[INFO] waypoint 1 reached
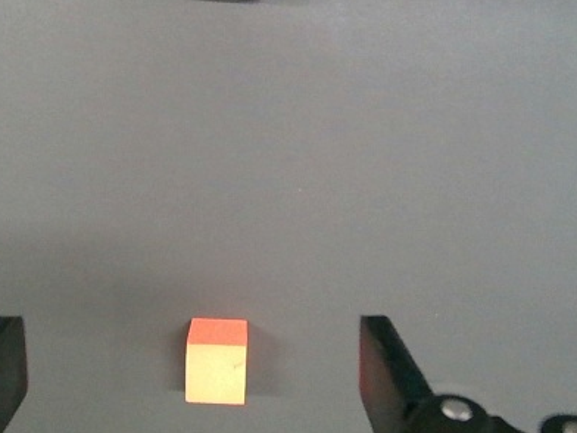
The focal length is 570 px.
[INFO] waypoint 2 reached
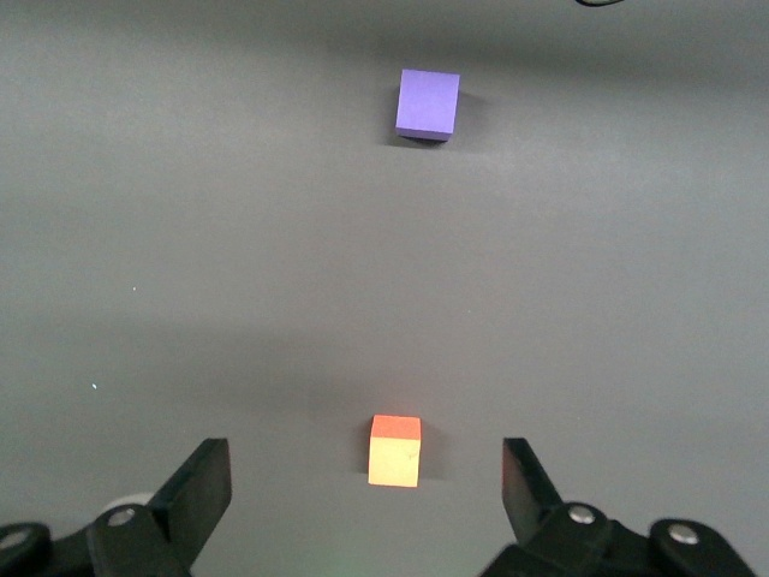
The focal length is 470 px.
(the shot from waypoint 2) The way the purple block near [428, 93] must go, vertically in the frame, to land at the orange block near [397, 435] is down.
